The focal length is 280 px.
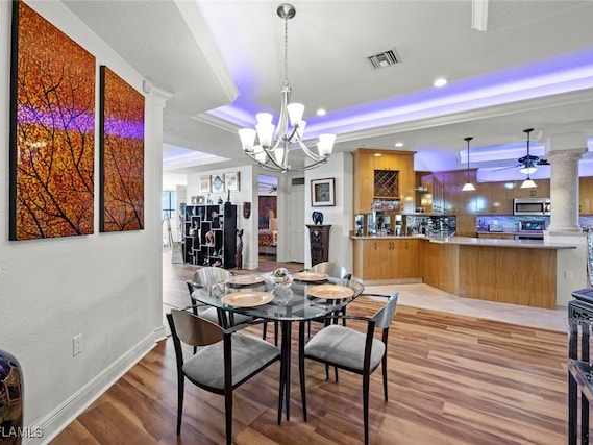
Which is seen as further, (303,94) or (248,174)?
(248,174)

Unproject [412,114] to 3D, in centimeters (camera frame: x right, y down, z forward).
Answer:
(165, -154, 388)

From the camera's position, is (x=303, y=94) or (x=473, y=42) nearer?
(x=473, y=42)

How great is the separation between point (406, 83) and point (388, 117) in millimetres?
1010

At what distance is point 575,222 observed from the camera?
382 centimetres

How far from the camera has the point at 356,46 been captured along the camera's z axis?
95.8 inches

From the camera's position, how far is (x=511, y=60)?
2626 millimetres

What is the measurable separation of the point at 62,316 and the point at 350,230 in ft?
14.5

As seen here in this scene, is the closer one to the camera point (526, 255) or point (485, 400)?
point (485, 400)

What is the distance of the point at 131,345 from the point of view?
2438 mm

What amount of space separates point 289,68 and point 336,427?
305 cm

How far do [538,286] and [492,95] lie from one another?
2.70 meters

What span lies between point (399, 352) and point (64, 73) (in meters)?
3.29

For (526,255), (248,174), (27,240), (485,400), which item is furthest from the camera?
(248,174)

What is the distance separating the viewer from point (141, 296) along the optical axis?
8.42 ft

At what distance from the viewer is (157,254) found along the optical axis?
2.87 m

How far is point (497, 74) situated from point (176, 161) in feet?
22.2

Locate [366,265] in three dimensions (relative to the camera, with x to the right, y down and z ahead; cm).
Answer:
(130, 79, 507)

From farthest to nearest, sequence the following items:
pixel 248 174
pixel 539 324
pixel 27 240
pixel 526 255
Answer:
1. pixel 248 174
2. pixel 526 255
3. pixel 539 324
4. pixel 27 240

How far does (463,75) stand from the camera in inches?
115

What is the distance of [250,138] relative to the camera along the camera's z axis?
2.41m

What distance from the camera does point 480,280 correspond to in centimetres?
417

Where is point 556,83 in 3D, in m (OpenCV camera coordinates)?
(2.88, -1.53, 2.98)
